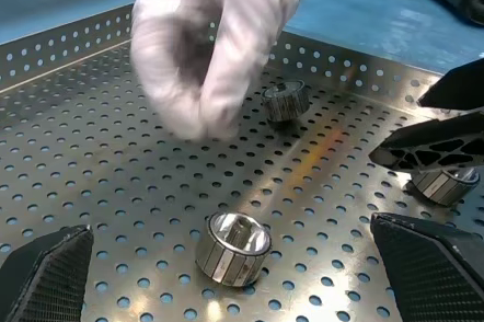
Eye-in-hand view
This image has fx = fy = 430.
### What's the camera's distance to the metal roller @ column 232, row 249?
About 21.3 cm

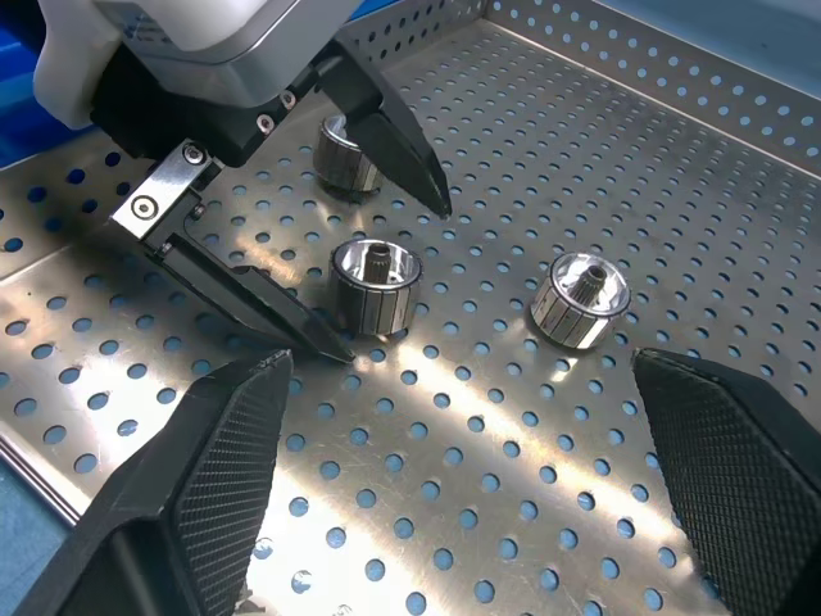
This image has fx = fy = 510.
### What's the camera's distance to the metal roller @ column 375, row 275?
About 19.3 cm

